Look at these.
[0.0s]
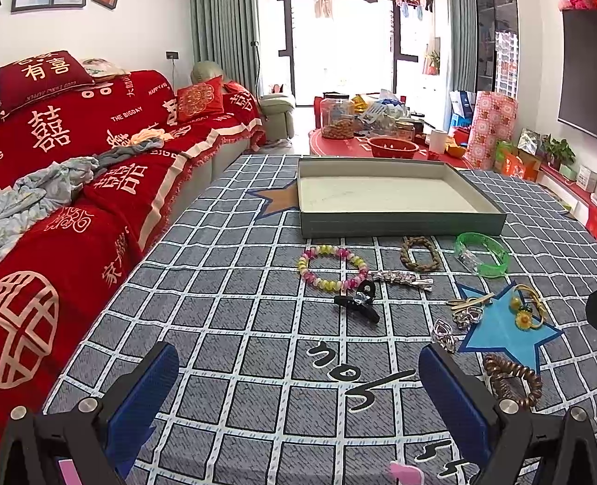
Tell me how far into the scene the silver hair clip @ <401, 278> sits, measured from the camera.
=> 26.8 cm
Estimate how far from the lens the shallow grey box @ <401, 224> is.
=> 33.0 cm
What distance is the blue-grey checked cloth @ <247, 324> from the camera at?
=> 23.5 cm
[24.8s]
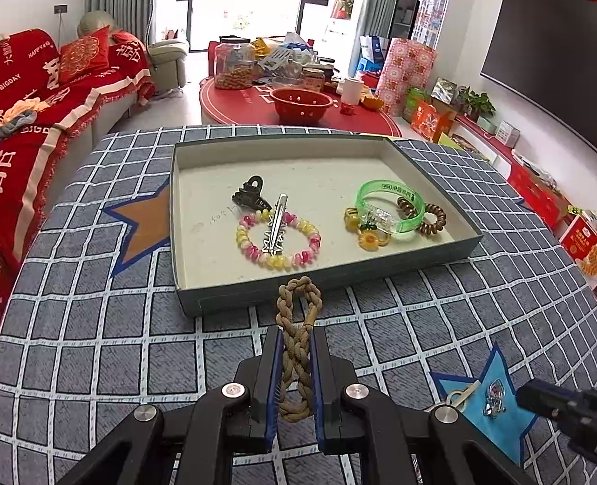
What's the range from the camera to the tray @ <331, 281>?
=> 21.1 cm
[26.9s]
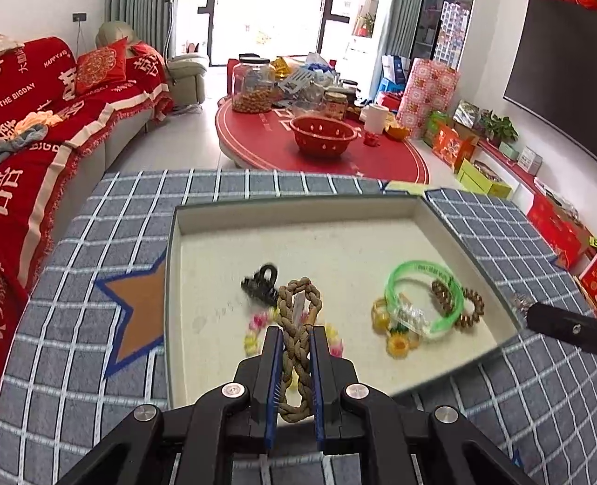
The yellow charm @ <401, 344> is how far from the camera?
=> 20.9 cm
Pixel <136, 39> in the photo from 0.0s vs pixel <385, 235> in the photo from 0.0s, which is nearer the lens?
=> pixel <385, 235> in the photo from 0.0s
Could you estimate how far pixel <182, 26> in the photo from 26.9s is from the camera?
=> 277.8 cm
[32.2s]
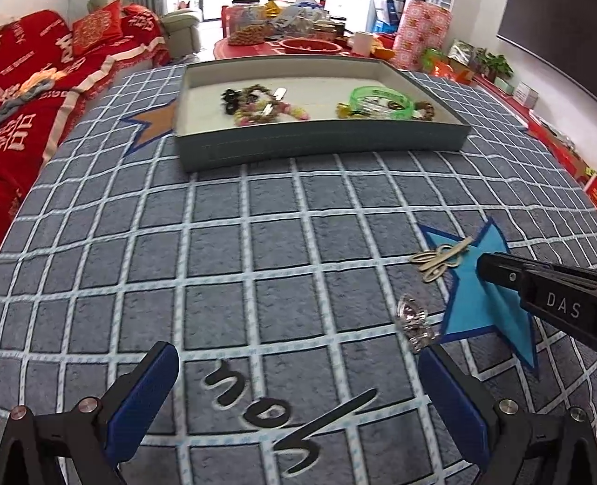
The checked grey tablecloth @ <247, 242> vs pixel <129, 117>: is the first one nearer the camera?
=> yes
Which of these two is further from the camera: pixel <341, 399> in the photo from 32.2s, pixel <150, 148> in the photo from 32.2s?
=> pixel <150, 148> in the photo from 32.2s
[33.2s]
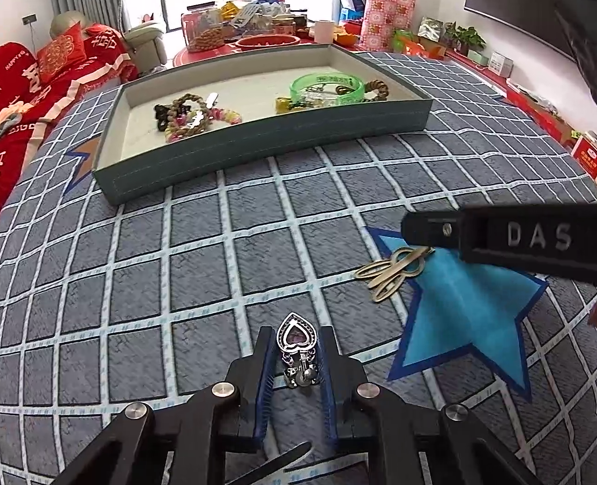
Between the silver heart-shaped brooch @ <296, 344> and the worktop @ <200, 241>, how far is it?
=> 8.2 cm
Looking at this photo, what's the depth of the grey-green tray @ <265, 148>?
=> 20.5 cm
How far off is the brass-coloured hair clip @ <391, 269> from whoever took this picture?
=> 14.9 cm
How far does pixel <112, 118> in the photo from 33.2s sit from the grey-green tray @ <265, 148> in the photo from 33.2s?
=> 17.0 cm
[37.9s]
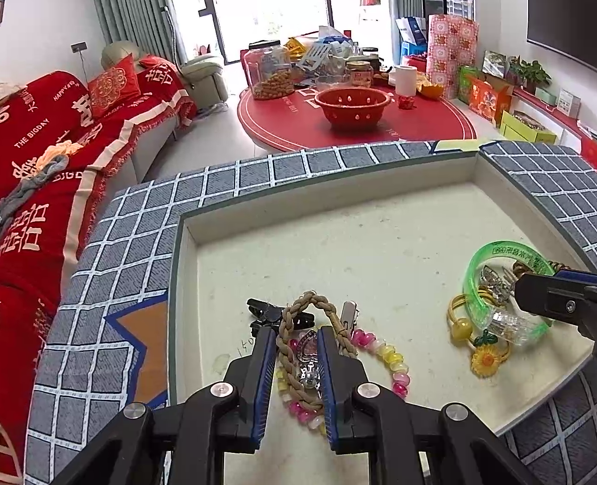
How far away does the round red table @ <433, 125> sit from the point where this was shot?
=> 63.6 cm
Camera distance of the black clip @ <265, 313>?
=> 16.1 cm
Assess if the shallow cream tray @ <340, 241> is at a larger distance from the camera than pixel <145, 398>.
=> yes
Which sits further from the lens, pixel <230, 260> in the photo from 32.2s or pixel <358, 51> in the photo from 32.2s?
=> pixel <358, 51> in the photo from 32.2s
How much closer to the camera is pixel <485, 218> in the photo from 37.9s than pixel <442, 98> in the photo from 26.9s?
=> 188.1 cm
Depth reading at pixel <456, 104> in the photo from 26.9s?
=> 217.1 cm
